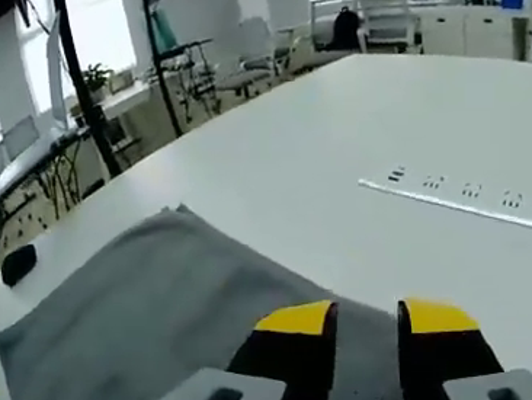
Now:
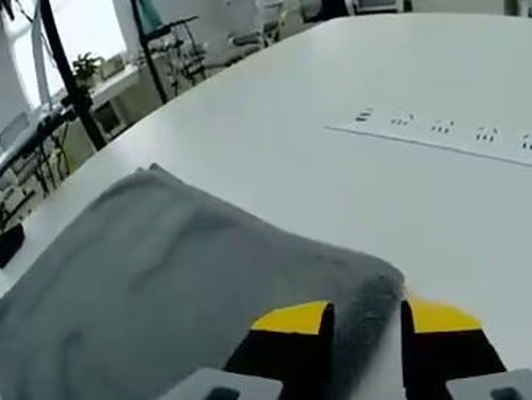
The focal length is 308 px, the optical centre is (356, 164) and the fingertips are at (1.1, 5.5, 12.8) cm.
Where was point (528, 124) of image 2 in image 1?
out of view
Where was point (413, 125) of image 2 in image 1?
[443, 188]
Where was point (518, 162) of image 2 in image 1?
out of view
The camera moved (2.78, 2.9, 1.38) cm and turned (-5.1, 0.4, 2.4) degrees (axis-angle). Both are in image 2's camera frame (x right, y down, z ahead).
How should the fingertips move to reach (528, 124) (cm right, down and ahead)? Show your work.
In image 1: out of view, so can't triangulate
Depth ≈ 25.3 cm
Right of the camera ≈ 16.0 cm
Down from the camera ≈ -3.8 cm
From the fingertips = (right, down, depth) - fingertips = (16.0, -3.8, 25.3) - (1.1, 5.5, 12.8) = (14.9, -9.3, 12.5) cm
Between the fingers? no
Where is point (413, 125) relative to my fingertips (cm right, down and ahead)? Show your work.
In image 1: (443, 188)
Lens distortion: small
Without the rotation = (443, 188) rotated by (5.1, -0.4, -2.4) degrees = (441, 157)
Shift in y = 157 - 125 = 32 px
Pixels from centre = 157 - 164 = -7 px
Depth = (focal length * move down - pixels from centre * move ahead) / shift = (308 * 2.9 - (-7) * 1.38) / 32 = (893.2 - (-9.66)) / 32 = 902.86 / 32 = 28.2 cm
Right of the camera = (x - centre x) * depth / focal length = (413 - 356) * 28.2 / 308 = 5.2 cm
Down from the camera = (y - centre y) * depth / focal length = (125 - 164) * 28.2 / 308 = -3.6 cm
From the fingertips = (right, down, depth) - fingertips = (5.2, -3.6, 28.2) - (1.1, 5.5, 12.8) = (4.1, -9.1, 15.4) cm
Between the fingers? no
